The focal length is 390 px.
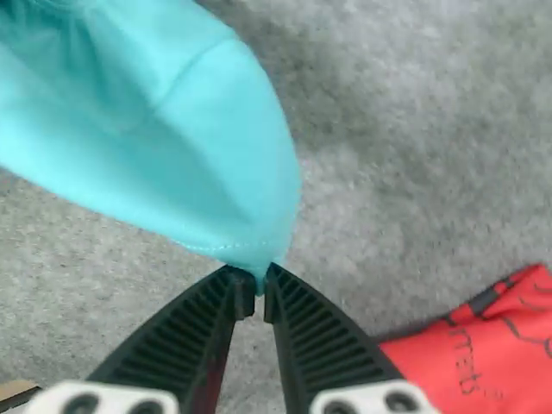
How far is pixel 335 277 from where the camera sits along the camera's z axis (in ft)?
0.832

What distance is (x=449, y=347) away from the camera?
25.0 cm

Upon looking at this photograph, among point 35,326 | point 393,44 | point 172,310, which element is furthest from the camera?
point 35,326

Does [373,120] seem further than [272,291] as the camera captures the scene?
Yes

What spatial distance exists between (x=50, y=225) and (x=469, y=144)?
25.2 cm

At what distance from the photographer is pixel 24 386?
257 mm

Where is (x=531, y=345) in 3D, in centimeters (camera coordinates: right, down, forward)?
(16.2, 9.1, 25.6)

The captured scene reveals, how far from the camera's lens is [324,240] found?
0.245m

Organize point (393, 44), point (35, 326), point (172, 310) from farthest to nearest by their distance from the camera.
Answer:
point (35, 326)
point (393, 44)
point (172, 310)

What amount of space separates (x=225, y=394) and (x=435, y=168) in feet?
0.681

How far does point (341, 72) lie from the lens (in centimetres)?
21.6

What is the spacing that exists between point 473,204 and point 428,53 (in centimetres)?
9.8

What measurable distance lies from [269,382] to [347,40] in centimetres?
22.6

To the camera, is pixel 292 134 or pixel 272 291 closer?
pixel 272 291

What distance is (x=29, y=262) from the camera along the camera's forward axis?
0.759 ft

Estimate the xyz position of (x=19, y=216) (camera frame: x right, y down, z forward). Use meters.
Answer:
(-0.151, 0.005, 0.223)

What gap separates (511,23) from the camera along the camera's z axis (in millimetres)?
217

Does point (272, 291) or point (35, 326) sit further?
point (35, 326)

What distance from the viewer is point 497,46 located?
219 mm

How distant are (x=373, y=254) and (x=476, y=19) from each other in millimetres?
147

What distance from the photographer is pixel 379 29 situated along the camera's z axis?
0.211 meters

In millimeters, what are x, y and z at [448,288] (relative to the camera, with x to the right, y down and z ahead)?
(112, 55, 265)

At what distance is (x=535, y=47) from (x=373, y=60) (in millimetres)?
94
